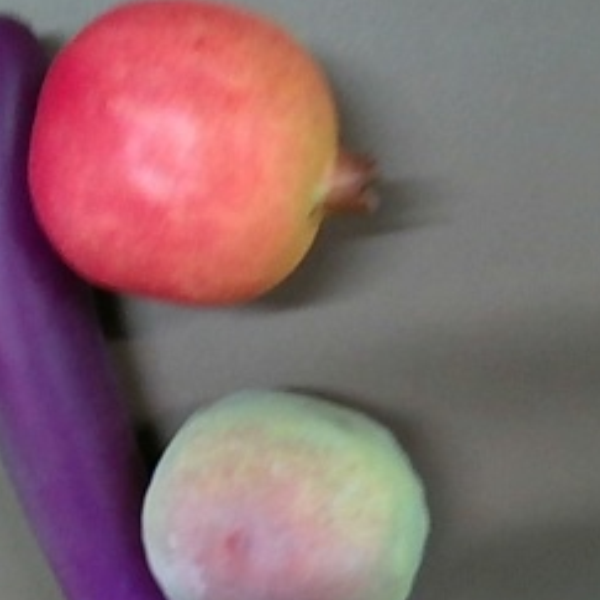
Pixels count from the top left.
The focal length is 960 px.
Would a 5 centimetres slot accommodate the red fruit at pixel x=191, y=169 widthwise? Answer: No
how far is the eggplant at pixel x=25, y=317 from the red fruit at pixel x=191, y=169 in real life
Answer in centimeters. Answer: 7.7
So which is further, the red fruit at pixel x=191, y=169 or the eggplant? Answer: eggplant
